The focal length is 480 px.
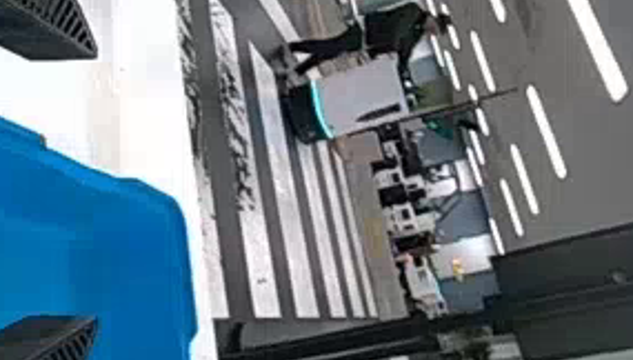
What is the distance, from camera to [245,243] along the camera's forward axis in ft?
8.952

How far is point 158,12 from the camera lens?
660 mm

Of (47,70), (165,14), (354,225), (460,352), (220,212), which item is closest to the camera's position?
(47,70)

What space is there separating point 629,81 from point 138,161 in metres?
4.516

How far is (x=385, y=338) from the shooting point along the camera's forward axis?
59.92 inches

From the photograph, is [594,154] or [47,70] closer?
[47,70]

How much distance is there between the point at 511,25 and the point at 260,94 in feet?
14.533

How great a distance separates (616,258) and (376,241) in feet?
20.491

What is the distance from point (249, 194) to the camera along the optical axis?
3.020 m

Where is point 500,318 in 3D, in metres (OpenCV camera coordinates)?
(0.524, 0.400, 1.435)

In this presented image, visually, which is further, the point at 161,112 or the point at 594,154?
the point at 594,154

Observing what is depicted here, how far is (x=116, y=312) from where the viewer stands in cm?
39.4

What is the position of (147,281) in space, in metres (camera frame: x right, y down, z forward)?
(-0.145, 0.087, 0.401)

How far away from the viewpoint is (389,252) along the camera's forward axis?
27.698ft

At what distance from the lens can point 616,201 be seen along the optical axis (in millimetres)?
4984

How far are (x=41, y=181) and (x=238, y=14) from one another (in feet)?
12.568

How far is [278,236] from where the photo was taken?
3352 millimetres

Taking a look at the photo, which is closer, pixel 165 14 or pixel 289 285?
pixel 165 14

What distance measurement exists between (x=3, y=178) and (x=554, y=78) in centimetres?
636.8

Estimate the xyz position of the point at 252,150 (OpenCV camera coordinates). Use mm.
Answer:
(-448, -205, 3281)

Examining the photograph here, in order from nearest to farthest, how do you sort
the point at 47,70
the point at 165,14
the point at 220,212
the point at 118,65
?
the point at 47,70 → the point at 118,65 → the point at 165,14 → the point at 220,212

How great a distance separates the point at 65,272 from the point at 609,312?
59.38 inches

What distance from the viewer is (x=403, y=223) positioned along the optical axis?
970.2 centimetres
